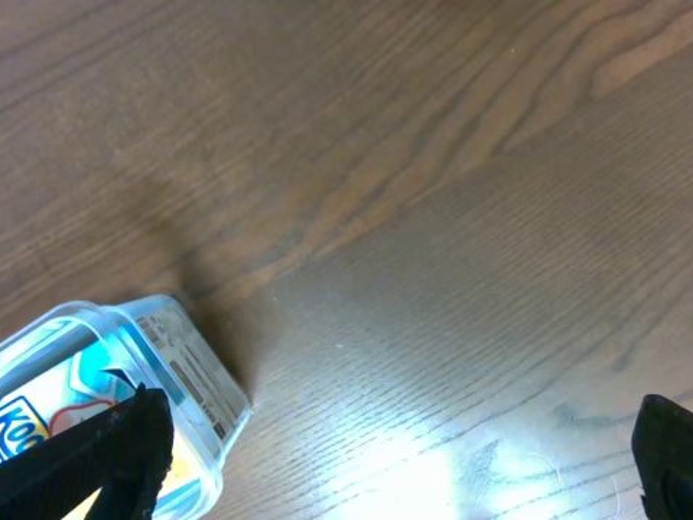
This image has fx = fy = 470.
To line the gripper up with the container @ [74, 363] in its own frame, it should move 21 cm to the left and 12 cm down.
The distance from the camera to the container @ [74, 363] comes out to 30 cm.
